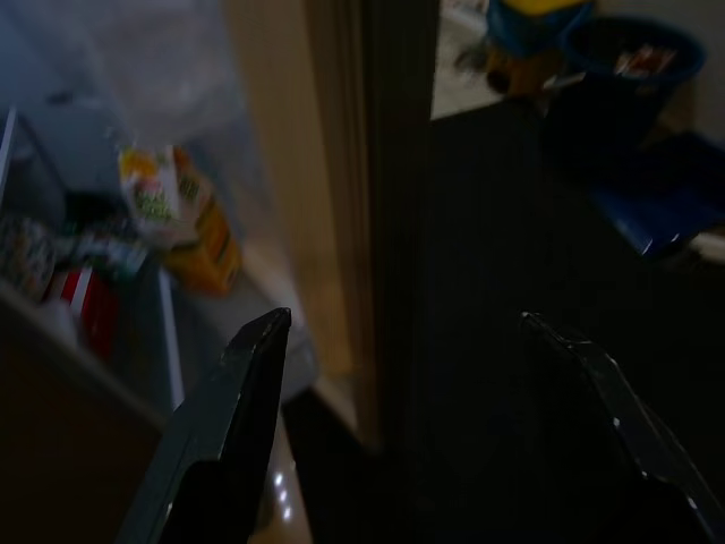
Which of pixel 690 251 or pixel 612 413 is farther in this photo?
pixel 690 251

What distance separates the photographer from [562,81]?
1.066 metres

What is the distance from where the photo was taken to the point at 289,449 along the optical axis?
0.817 metres

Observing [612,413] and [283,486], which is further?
[283,486]

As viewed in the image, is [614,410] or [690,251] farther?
[690,251]

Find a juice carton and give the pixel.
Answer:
[168,203]

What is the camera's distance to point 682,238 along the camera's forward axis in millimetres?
998

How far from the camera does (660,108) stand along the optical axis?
1.046m

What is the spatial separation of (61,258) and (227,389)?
0.694m

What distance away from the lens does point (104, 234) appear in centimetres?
70.9

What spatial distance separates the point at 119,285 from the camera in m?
0.671

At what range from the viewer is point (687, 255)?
97.3 cm

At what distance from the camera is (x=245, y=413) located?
7.4cm

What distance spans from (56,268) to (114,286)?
7.6cm

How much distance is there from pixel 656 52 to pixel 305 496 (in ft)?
3.982

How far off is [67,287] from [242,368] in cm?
63.7

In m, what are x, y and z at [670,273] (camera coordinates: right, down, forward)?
(0.653, 0.004, 0.994)

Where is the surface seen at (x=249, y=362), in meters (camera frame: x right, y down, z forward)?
(-0.021, 0.016, 0.083)
